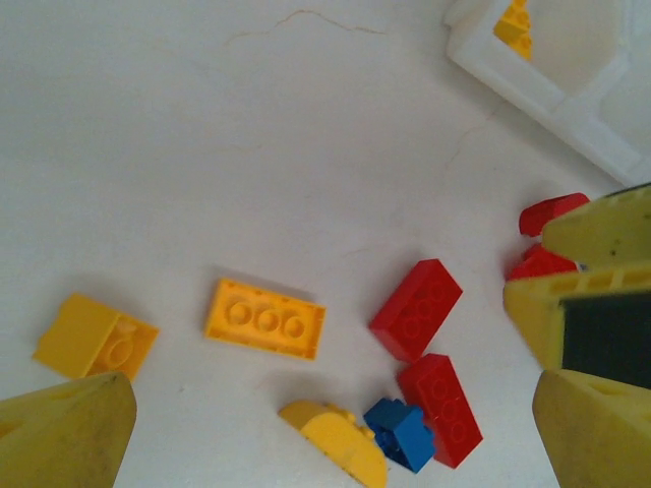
If you cut the photo vertically between the red lego near (417, 309) and the yellow lego near (249, 315), would the yellow lego near (249, 315) be on the left-hand piece? yes
If a cursor moved straight across the picture from left to right, would it pass the yellow lego near (249, 315) before the red lego near (417, 309)? yes
With a gradient filter shading the lower part of the frame, which of the red lego near (417, 309) or the long lego near (327, 426) receives heavier shading? the long lego
